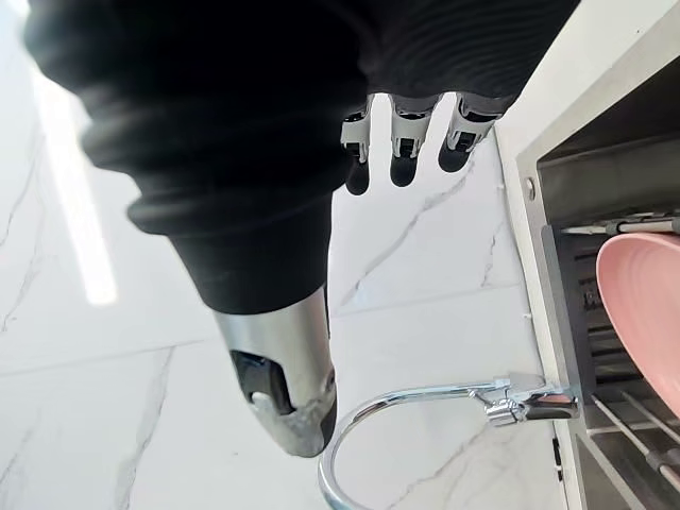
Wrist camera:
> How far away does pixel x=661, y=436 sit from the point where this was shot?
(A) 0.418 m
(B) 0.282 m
B
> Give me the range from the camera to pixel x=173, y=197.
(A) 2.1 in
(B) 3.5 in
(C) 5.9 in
A
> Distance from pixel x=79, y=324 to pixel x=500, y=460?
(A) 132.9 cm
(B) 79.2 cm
B
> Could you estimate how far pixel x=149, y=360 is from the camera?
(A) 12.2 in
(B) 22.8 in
B
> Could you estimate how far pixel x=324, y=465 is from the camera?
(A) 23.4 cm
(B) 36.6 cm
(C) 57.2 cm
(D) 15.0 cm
B
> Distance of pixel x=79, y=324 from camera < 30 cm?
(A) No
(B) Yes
A
